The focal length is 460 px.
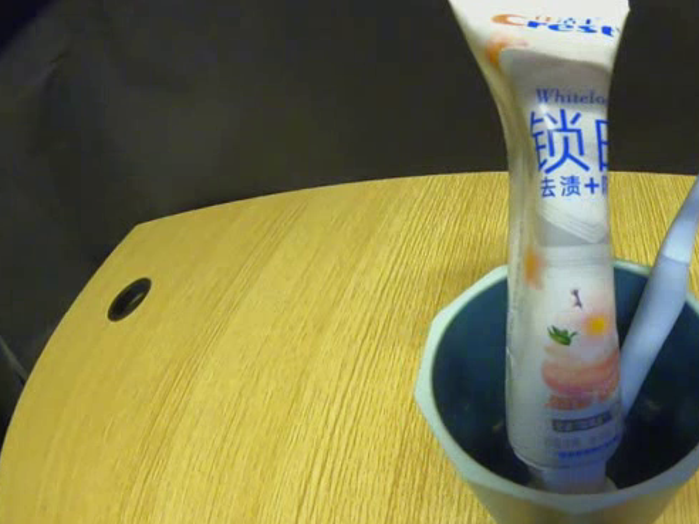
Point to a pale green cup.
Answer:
(580, 492)

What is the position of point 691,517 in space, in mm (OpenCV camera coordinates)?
(121, 110, 108)

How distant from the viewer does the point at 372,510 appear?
0.565 ft

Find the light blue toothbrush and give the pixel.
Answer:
(694, 219)

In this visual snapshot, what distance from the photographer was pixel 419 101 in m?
0.34

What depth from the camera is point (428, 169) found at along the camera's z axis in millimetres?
393

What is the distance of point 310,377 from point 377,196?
0.20m

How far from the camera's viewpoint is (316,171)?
44.2 centimetres

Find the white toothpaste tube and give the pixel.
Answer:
[559,219]

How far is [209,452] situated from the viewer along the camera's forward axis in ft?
0.78

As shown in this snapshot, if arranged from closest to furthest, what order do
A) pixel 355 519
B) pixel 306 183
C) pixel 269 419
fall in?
1. pixel 355 519
2. pixel 269 419
3. pixel 306 183

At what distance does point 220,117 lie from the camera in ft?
1.37

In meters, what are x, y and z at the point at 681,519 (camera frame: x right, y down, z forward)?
(0.117, 0.111, 0.110)

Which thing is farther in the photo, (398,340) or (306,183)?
(306,183)

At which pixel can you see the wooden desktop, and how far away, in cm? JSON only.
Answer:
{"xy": [246, 446], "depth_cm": 22.9}

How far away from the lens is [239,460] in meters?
0.22

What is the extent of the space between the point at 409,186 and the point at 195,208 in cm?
29.3

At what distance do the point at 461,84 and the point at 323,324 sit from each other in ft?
0.70

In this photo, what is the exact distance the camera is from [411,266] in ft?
0.97

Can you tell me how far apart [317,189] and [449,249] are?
0.19 m

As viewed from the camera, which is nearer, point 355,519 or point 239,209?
point 355,519
